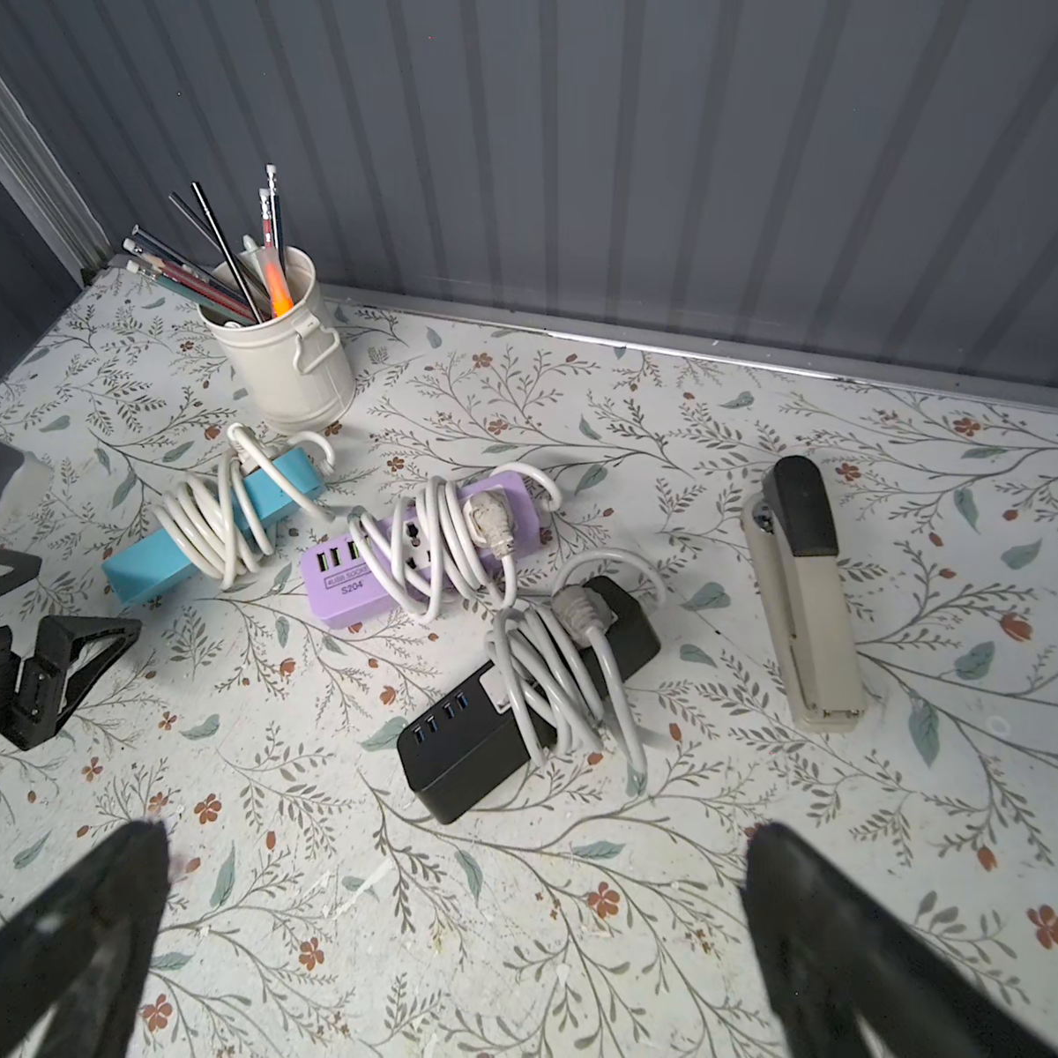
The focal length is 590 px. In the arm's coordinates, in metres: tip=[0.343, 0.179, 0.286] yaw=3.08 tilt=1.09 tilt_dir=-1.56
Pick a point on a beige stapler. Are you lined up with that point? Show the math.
Beige stapler: pixel (804, 596)
Going straight down, the gripper lands at: (536, 941)
Error right in the image ≈ 0.166 m
Error up in the image ≈ 0.152 m
Image right, in the arm's axes = (cos(yaw), sin(yaw)) = (cos(3.08), sin(3.08)) = (-0.998, 0.062)
Image up, in the arm's axes = (-sin(yaw), cos(yaw)) = (-0.062, -0.998)
Move = error right * image right + error up * image up = 0.166 * (-0.998, 0.062) + 0.152 * (-0.062, -0.998) = (-0.175, -0.141) m
Goal = tip + move = (0.343, 0.179) + (-0.175, -0.141) = (0.168, 0.038) m
Length of the move = sqrt((-0.175)^2 + (-0.141)^2) = 0.225 m
Lined up (within 0.02 m)? 0.225 >= 0.02, so no
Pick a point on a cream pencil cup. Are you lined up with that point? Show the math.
Cream pencil cup: pixel (281, 358)
Going straight down, the gripper lands at: (536, 941)
Error right in the image ≈ -0.165 m
Error up in the image ≈ 0.343 m
Image right, in the arm's axes = (cos(yaw), sin(yaw)) = (cos(3.08), sin(3.08)) = (-0.998, 0.062)
Image up, in the arm's axes = (-sin(yaw), cos(yaw)) = (-0.062, -0.998)
Move = error right * image right + error up * image up = -0.165 * (-0.998, 0.062) + 0.343 * (-0.062, -0.998) = (0.143, -0.353) m
Goal = tip + move = (0.343, 0.179) + (0.143, -0.353) = (0.486, -0.174) m
Length of the move = sqrt(0.143^2 + (-0.353)^2) = 0.381 m
Lined up (within 0.02 m)? 0.381 >= 0.02, so no
